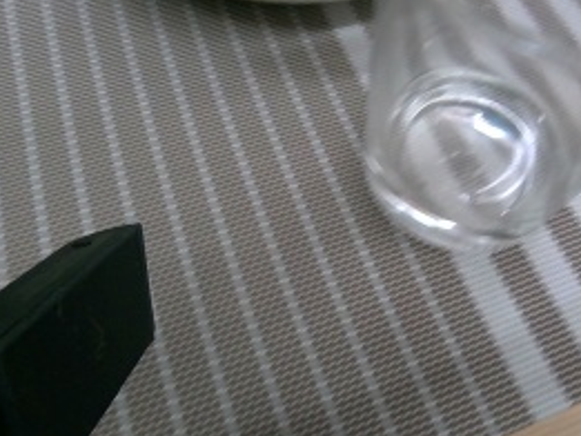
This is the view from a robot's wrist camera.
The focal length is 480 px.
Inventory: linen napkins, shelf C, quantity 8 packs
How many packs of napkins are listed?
8 packs
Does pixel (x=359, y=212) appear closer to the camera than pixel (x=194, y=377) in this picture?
No.
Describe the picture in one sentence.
A clear, empty-looking glass stands on a brown-grey mat with pale stripes, with a dark gripper part at the lower left.
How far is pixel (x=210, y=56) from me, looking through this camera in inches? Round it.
Roughly 7 inches.
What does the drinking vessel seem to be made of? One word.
Glass
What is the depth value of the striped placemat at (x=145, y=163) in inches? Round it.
Roughly 6 inches.
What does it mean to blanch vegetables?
Boil briefly, then cool in ice water
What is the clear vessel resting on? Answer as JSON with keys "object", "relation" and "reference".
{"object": "clear vessel", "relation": "on", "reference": "striped mat"}
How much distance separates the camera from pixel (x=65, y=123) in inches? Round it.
Roughly 7 inches.
